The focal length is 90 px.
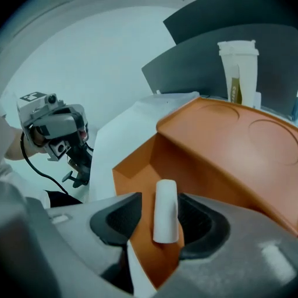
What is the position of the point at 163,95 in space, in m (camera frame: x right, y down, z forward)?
(0.081, -0.330, 0.490)

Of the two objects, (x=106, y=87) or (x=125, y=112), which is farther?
(x=106, y=87)

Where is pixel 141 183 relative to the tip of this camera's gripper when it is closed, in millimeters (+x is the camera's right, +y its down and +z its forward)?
(-25, 18, 71)

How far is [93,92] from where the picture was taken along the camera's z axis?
1.024 m

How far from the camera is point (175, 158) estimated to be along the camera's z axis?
7.11 inches

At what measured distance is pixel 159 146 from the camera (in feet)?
0.626

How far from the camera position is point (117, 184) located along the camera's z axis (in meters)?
0.149

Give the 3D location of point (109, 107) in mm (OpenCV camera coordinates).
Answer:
(-594, -595, 1191)

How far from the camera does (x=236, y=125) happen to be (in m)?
0.090

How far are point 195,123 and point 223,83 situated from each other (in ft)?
0.916

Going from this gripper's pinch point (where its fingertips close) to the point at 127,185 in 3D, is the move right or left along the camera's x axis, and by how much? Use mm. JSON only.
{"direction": "left", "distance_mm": 52}

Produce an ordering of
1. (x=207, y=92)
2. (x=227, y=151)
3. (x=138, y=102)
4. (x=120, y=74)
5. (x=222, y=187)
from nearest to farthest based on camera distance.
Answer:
(x=227, y=151), (x=222, y=187), (x=207, y=92), (x=138, y=102), (x=120, y=74)

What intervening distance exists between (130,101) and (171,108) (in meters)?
1.129

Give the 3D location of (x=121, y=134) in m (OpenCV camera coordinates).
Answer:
(-0.142, -0.075, 0.442)

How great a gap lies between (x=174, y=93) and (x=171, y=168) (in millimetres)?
507

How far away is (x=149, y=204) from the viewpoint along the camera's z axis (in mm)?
141

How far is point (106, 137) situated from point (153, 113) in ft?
1.095

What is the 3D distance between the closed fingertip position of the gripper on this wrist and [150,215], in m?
0.062

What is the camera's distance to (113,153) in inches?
13.64

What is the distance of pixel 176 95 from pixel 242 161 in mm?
441

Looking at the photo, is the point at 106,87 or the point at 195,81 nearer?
the point at 195,81

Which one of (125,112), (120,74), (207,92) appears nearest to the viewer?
(207,92)

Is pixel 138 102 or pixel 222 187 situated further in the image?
pixel 138 102

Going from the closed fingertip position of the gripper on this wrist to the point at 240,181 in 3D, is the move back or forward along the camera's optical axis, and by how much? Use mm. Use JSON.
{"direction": "back", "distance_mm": 51}

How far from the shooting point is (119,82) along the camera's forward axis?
1010 millimetres

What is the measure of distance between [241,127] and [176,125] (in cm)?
10.8

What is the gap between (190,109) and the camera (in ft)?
0.547
